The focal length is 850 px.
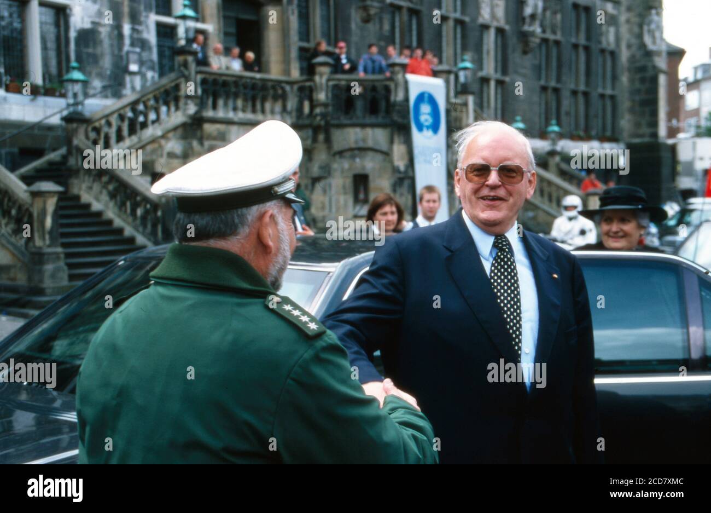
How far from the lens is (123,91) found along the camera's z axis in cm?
1922

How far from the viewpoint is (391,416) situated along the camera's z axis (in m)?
2.06

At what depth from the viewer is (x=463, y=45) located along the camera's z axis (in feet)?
93.9

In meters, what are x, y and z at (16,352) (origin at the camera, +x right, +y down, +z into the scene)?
(-1.61, 0.45, 4.00)

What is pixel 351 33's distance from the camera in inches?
939

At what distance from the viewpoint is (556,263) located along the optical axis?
309 centimetres

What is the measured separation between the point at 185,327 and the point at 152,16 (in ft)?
63.8

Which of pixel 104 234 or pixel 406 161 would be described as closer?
pixel 104 234

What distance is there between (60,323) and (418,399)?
6.93 ft

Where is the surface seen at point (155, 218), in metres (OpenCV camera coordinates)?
(-3.44, -0.65, 14.52)

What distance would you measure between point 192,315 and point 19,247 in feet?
39.3

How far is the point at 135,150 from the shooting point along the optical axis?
16.1m

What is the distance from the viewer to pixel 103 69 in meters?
18.8

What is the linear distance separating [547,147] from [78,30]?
18032mm

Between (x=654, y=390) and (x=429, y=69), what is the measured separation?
17491 mm

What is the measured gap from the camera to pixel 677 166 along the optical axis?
131 feet

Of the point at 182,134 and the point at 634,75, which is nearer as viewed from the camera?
the point at 182,134

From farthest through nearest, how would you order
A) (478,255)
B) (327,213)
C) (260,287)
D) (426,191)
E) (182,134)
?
(327,213), (182,134), (426,191), (478,255), (260,287)

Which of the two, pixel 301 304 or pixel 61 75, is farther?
pixel 61 75

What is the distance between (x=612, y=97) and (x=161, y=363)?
3706 cm

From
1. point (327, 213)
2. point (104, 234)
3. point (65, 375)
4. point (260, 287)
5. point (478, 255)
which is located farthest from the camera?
point (327, 213)

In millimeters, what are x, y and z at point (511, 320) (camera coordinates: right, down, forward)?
(538, 220, 2910)

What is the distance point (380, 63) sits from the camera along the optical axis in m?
20.5
